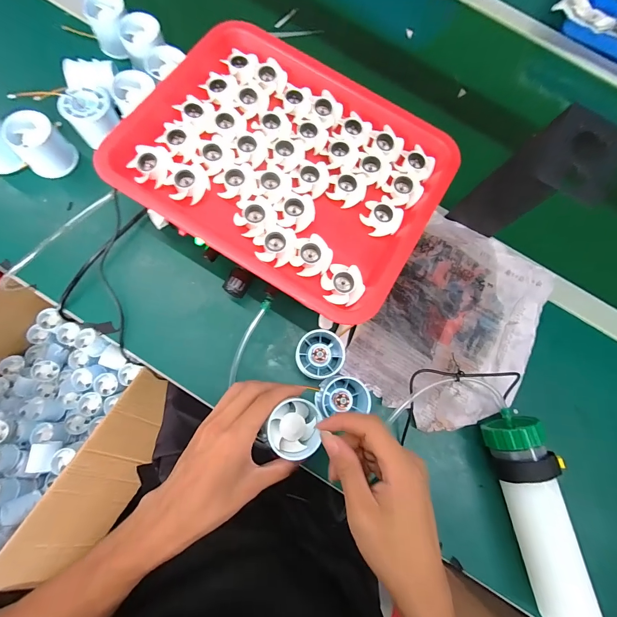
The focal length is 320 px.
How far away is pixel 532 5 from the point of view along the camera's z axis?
1.810 ft

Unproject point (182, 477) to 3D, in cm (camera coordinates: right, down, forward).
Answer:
(-10.3, 13.8, 26.3)

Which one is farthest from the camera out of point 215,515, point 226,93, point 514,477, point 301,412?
point 226,93

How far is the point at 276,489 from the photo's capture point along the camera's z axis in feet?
1.489

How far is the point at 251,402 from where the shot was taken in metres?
0.281

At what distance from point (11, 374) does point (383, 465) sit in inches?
38.11

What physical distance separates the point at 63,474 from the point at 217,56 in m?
0.739

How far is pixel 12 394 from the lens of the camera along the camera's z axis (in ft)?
2.508

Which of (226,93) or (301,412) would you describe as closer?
(301,412)

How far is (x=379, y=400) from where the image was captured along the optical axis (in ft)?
1.252

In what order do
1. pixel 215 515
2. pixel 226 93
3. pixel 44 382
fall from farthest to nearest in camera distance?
pixel 44 382 → pixel 226 93 → pixel 215 515

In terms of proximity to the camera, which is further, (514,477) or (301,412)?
(514,477)

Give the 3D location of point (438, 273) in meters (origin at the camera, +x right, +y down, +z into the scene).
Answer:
(0.170, -0.046, 0.417)

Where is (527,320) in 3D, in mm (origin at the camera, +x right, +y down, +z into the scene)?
(287, 16, 421)

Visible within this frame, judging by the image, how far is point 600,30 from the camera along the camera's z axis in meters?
0.545

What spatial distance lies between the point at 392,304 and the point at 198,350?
24.2 cm

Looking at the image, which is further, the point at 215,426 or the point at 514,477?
the point at 514,477

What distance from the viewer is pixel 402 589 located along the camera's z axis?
0.209 metres

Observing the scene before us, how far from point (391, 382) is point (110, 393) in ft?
2.208

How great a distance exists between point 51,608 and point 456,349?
0.452 m

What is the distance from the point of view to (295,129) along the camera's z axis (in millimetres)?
374

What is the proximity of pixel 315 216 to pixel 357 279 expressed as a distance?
3.60 inches

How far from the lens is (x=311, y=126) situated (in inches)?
14.71
